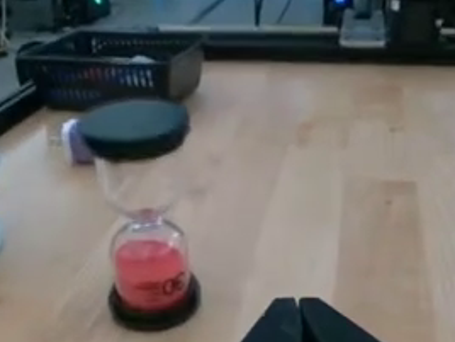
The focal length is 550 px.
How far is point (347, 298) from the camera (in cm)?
27.2
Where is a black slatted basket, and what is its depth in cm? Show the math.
Location: (92, 68)
Edges: (17, 70), (201, 70)
Span in the image = 201 - 17 = 184 px
Real span: about 17.0 cm
Distance = focal length * real span / span in the image = 550 * 17.0 / 184 = 50.8 cm
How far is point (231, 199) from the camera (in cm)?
36.1
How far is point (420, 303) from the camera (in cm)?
26.7
